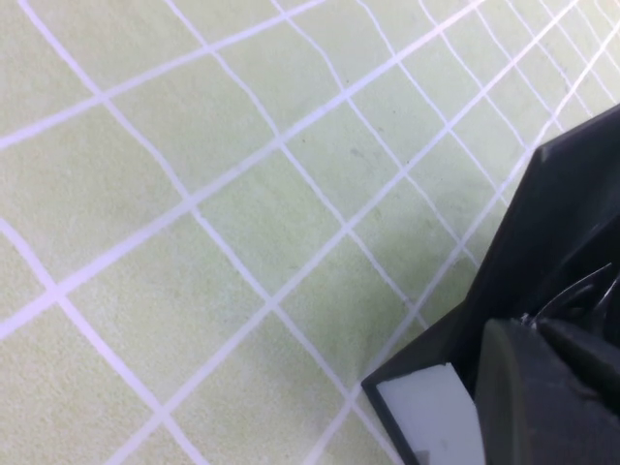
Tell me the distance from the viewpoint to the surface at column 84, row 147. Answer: 16.8 cm
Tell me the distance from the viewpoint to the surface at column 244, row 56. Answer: 21.7 cm
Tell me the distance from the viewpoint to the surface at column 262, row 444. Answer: 16.3 cm
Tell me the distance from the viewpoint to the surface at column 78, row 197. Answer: 16.2 cm
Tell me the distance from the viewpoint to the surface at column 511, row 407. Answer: 8.4 cm
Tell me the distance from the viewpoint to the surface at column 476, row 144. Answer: 28.0 cm
